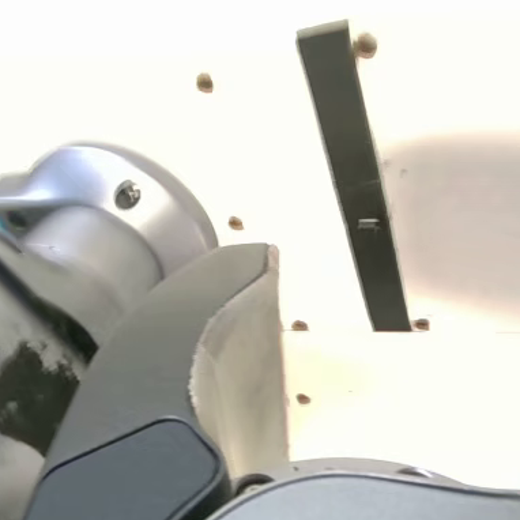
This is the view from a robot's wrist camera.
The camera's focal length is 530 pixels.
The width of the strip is 2 centimetres.
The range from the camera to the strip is 22 centimetres.
